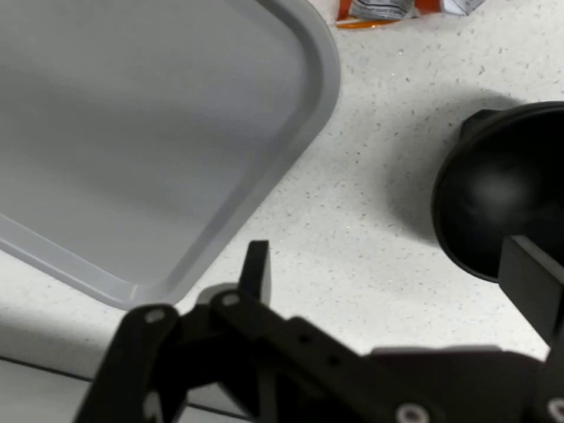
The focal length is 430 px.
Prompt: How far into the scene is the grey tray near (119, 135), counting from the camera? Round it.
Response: Around 32 cm.

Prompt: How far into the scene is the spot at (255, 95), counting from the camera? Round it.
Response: Around 29 cm.

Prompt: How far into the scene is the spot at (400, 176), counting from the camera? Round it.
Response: Around 31 cm.

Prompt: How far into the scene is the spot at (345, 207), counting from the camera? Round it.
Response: Around 33 cm.

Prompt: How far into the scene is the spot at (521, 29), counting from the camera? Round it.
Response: Around 25 cm.

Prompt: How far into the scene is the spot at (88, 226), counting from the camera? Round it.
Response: Around 37 cm.

